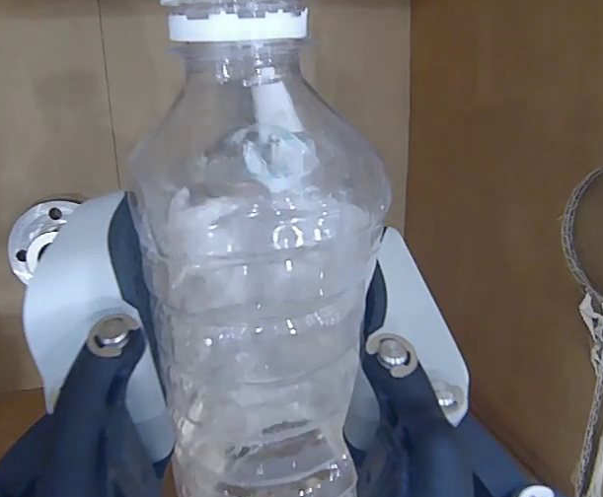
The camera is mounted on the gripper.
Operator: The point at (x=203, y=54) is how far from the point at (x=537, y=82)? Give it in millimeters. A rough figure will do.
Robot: 162
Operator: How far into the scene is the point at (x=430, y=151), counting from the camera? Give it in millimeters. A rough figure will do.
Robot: 276
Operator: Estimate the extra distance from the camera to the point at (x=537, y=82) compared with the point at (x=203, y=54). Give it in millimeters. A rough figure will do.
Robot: 107
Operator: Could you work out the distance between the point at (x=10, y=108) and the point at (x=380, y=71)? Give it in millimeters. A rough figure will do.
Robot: 208
